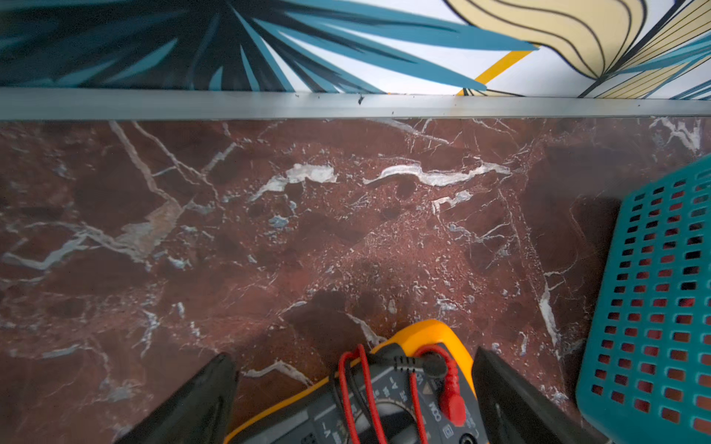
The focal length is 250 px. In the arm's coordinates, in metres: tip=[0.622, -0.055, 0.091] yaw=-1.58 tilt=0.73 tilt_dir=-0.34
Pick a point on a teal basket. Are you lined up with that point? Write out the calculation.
Teal basket: pixel (643, 393)
Spot straight below the gripper: (326, 329)
Gap right in the image: about 0.184 m
Gap up in the image: about -0.035 m
Image right, in the arm's axes = (cos(yaw), sin(yaw)) = (cos(-1.58), sin(-1.58)) = (-0.009, -1.000)
Image up, in the arm's axes = (-sin(yaw), cos(yaw)) = (1.000, -0.009)
Move = gap right * image right + gap up * image up = 0.184 * (-0.009, -1.000) + (-0.035) * (1.000, -0.009) = (-0.037, -0.184) m
Goal = tip + move = (0.622, -0.055) + (-0.037, -0.184) = (0.585, -0.239) m
Distance to move = sqrt((-0.037)^2 + (-0.184)^2) = 0.188 m
Lined up (within 0.02 m)? 0.188 >= 0.02, so no
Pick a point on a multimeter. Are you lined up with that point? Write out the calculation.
Multimeter: pixel (304, 420)
Spot straight below the gripper: (326, 329)
Gap right in the image: about -0.015 m
Gap up in the image: about -0.031 m
Image right, in the arm's axes = (cos(yaw), sin(yaw)) = (cos(-1.58), sin(-1.58)) = (-0.009, -1.000)
Image up, in the arm's axes = (-sin(yaw), cos(yaw)) = (1.000, -0.009)
Move = gap right * image right + gap up * image up = -0.015 * (-0.009, -1.000) + (-0.031) * (1.000, -0.009) = (-0.031, 0.015) m
Goal = tip + move = (0.622, -0.055) + (-0.031, 0.015) = (0.591, -0.040) m
Distance to move = sqrt((-0.031)^2 + 0.015^2) = 0.034 m
Lined up (within 0.02 m)? 0.034 >= 0.02, so no
